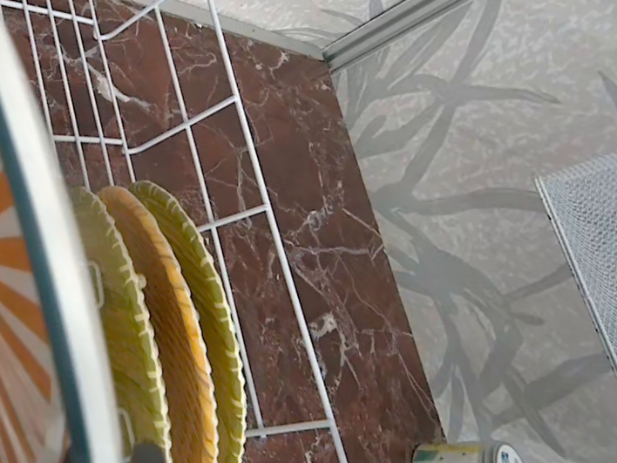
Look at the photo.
**Question:** How far apart, point to point, are pixel (461, 304) and pixel (467, 462)? (in cm) Round it.
**Answer:** 22

**Question:** How far off is pixel (309, 233) from whoever took this picture? (in cm) Round it.
**Answer:** 72

**Question:** Give me the range from the camera to pixel (247, 98). (in cm) Round it.
**Answer:** 69

**Question:** how far away is pixel (461, 304) from the camera in this shot
(in cm) Round it.
**Answer:** 90

**Question:** Quick sanity check: pixel (467, 462) more than 40 cm out from the camera?
**Answer:** Yes.

**Question:** depth check: pixel (288, 354) vs pixel (286, 21), which is farther
**Answer:** pixel (286, 21)

